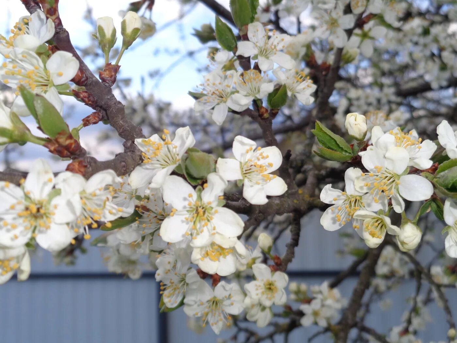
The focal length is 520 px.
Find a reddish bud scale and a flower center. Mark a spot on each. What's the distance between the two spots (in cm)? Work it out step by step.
Reddish bud scale: pixel (65, 146), depth ≈ 13.5 cm
Flower center: pixel (161, 152), depth ≈ 14.8 cm
Gap in the image plane ≈ 2.3 cm
Depth gap = 14.8 − 13.5 = 1.3 cm
Straight-line distance = √(gap in the image plane² + depth gap²) = √(2.3² + 1.3²) = 2.6 cm
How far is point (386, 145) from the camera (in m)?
0.148
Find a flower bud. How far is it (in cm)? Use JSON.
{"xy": [106, 34], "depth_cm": 16.4}
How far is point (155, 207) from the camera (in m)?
0.162
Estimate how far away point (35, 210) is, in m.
0.131
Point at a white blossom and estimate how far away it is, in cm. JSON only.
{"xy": [253, 170], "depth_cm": 15.7}
